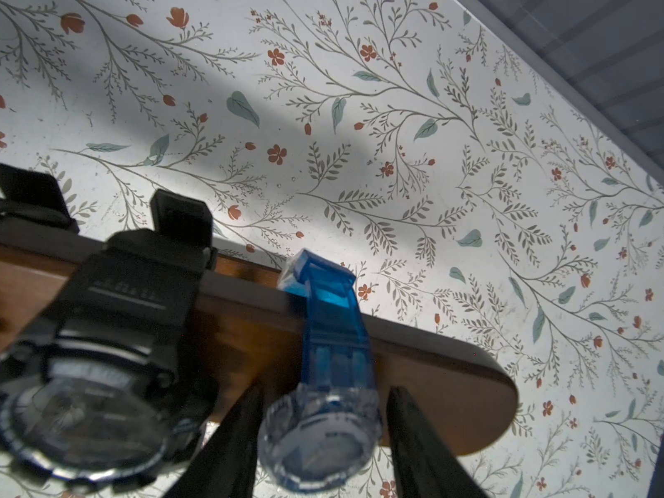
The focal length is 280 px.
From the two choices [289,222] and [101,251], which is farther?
[289,222]

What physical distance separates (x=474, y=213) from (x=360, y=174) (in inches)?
5.42

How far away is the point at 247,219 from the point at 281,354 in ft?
0.56

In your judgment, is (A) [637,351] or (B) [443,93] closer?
(B) [443,93]

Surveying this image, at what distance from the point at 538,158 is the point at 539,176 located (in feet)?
0.07

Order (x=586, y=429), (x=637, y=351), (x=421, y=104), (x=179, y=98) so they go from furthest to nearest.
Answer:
(x=637, y=351), (x=586, y=429), (x=421, y=104), (x=179, y=98)

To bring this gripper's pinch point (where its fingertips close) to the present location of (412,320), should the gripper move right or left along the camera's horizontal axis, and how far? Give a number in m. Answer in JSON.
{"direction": "right", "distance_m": 0.082}

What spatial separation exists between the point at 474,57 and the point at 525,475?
44.5 cm

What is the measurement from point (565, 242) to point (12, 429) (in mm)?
458

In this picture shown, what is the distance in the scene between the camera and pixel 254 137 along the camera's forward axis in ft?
0.79

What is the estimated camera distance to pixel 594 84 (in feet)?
1.20

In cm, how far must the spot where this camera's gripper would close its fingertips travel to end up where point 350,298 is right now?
3.4

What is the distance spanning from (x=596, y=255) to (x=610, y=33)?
0.24 meters

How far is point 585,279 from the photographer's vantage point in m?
0.35

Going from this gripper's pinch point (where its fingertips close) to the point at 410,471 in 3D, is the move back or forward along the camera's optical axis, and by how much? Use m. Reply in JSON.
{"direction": "back", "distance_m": 0.020}

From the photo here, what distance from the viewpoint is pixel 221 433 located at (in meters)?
0.07

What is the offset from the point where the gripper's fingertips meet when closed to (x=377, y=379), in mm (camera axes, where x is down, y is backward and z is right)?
(-6, -4, 17)

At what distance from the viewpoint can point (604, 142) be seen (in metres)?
0.36

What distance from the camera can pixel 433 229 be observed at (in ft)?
0.96

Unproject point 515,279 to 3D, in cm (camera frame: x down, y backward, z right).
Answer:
(3.3, -32.3, 21.0)

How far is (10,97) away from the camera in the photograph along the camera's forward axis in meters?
0.19

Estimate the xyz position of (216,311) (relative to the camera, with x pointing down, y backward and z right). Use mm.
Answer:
(17, -80, -33)

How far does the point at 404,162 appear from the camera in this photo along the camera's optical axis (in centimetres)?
28.1

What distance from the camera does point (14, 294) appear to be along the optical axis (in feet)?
0.23

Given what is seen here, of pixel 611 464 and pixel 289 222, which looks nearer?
pixel 289 222

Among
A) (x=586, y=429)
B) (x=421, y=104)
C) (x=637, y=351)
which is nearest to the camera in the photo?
(x=421, y=104)

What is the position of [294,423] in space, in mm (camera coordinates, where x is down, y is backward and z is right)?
(44, -77, -11)
